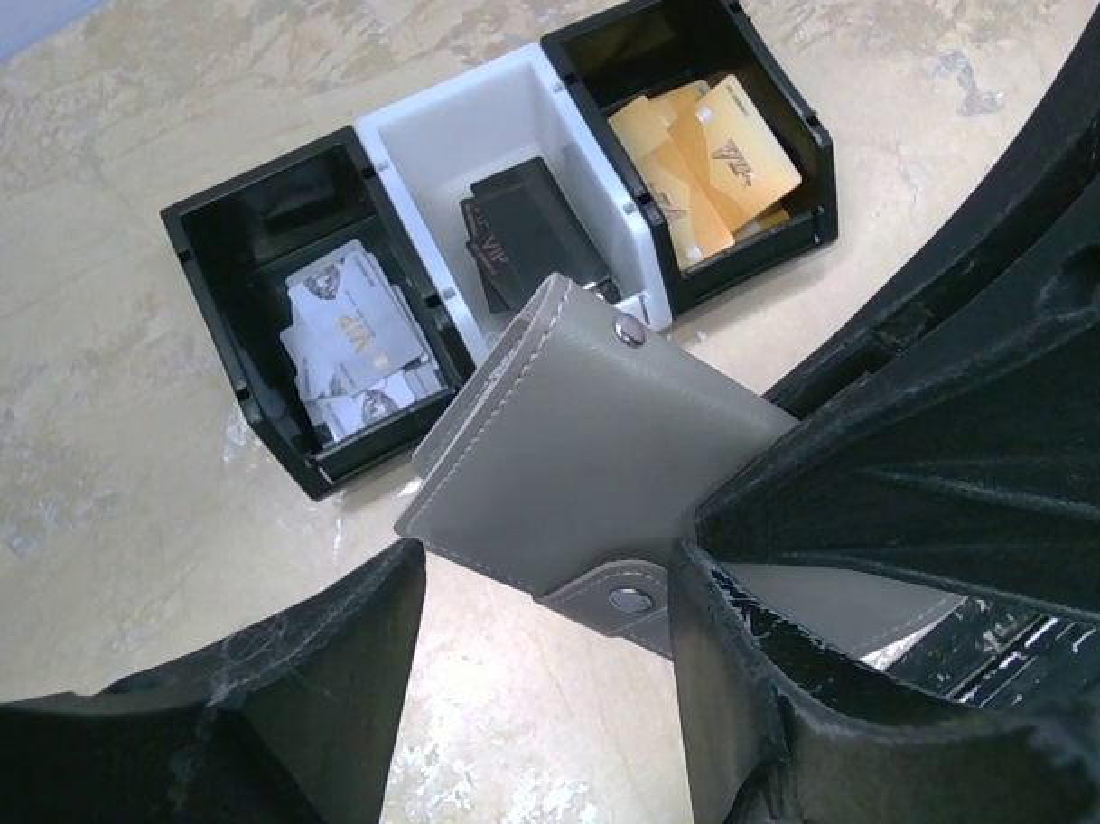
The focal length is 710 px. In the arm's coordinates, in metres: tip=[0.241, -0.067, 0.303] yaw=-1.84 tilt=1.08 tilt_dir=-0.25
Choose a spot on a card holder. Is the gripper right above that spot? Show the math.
Card holder: pixel (578, 454)
Where the gripper would land: (548, 558)
Gap right in the picture ≈ 0.008 m
Gap up in the picture ≈ 0.018 m
Picture right, in the arm's axes = (cos(yaw), sin(yaw)) = (cos(-1.84), sin(-1.84)) = (-0.266, -0.964)
Picture up, in the arm's axes = (-sin(yaw), cos(yaw)) = (0.964, -0.266)
Move = gap right · picture right + gap up · picture up = 0.008 · (-0.266, -0.964) + 0.018 · (0.964, -0.266) = (0.015, -0.013) m
New position = tip + move = (0.241, -0.067) + (0.015, -0.013) = (0.256, -0.080) m
Length of the move = √(0.015² + (-0.013)²) = 0.01985 m
Lined up (within 0.02 m)? 0.01985 < 0.02, so yes
